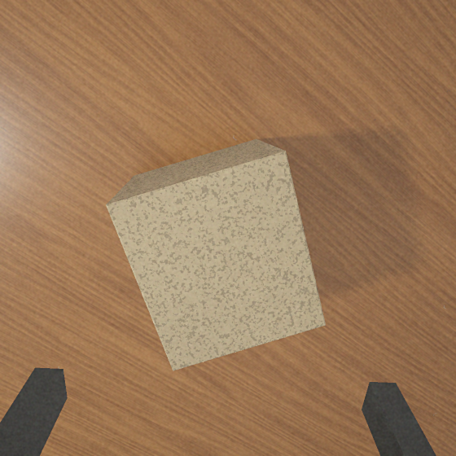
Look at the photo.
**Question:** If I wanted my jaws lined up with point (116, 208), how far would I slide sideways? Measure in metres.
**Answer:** Maybe 0.054 m left.

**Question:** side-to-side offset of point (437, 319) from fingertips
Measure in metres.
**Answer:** Probably 0.201 m right.

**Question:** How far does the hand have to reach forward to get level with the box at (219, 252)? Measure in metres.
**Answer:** The box at (219, 252): 0.109 m.

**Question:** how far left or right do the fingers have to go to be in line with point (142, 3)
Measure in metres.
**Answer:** For point (142, 3): 0.052 m left.

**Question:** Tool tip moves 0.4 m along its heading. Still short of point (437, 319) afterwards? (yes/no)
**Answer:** no

